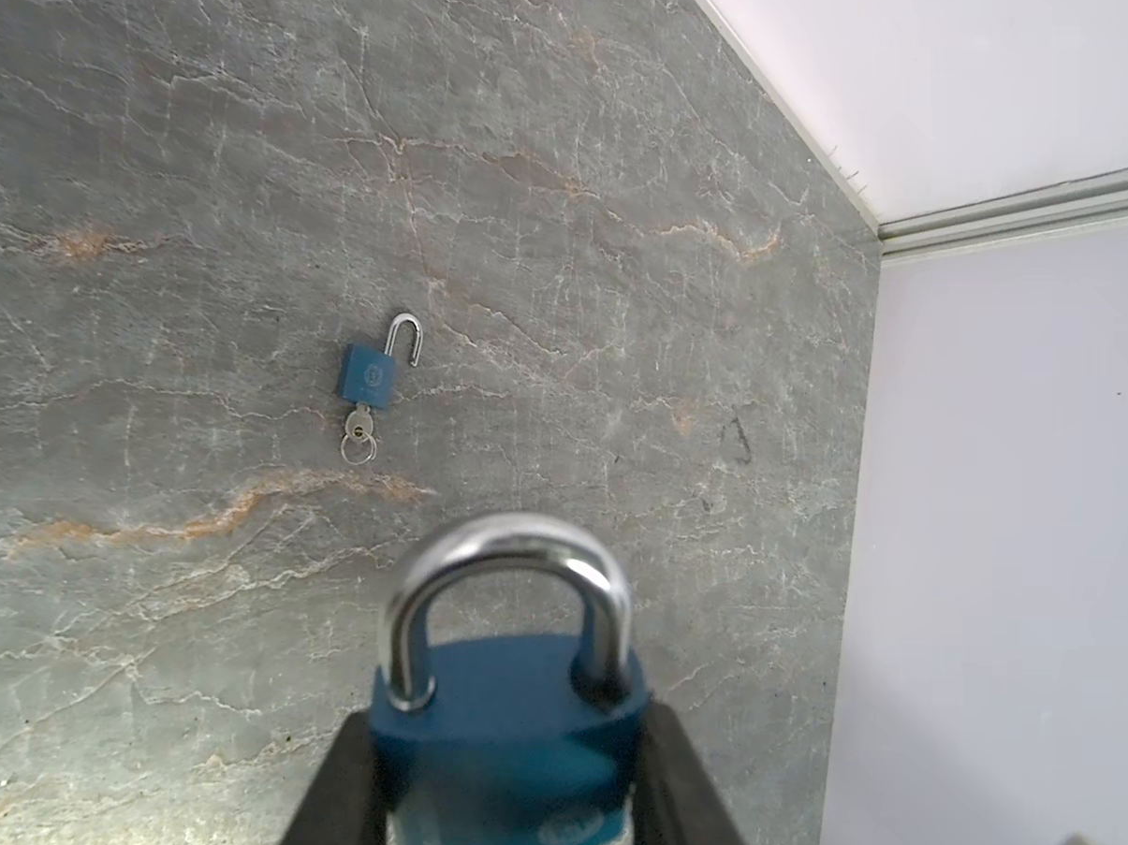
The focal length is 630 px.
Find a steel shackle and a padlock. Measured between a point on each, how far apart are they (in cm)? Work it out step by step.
Steel shackle: at (505, 541), depth ≈ 7.6 cm
Padlock: at (505, 720), depth ≈ 8.1 cm
Offset in the image plane ≈ 2.2 cm
Depth offset = 8.1 − 7.6 = 0.5 cm
Straight-line distance = √(offset in the image plane² + depth offset²) = √(2.2² + 0.5²) = 2.3 cm
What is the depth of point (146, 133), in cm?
25.3
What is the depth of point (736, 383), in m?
0.516
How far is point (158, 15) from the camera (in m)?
0.257
